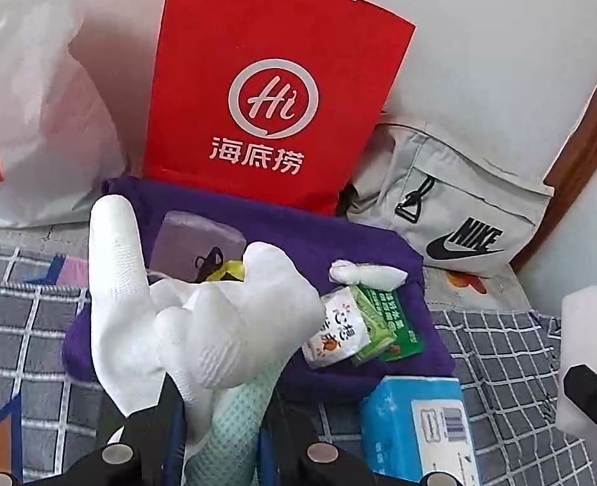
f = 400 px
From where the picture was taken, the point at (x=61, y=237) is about 33.8cm away.
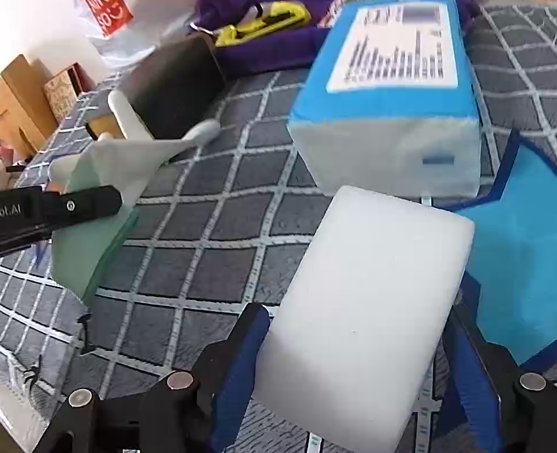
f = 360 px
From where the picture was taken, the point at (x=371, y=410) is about 8.8cm away.
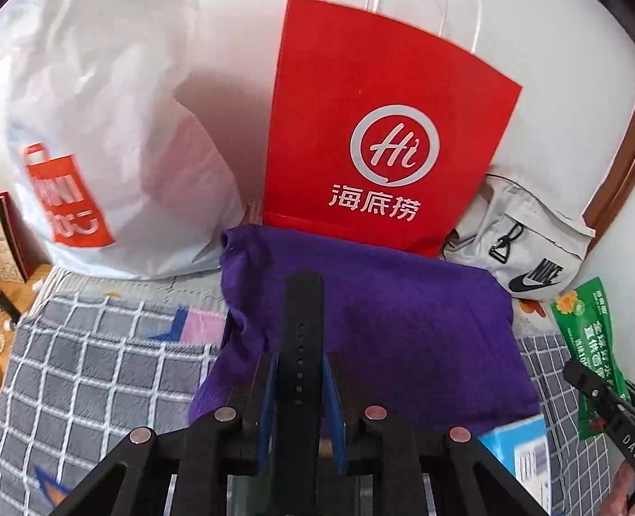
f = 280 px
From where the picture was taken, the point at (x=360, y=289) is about 30.6cm away.
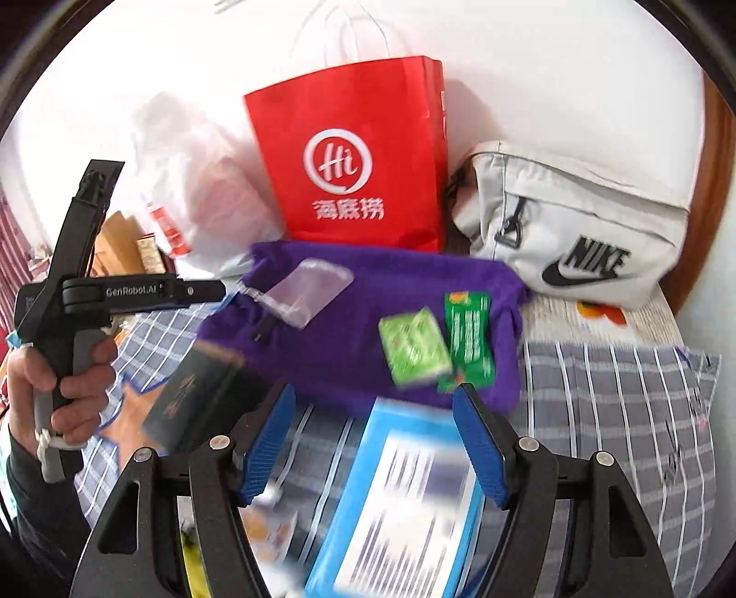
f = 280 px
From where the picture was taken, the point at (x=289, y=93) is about 23.9cm away.
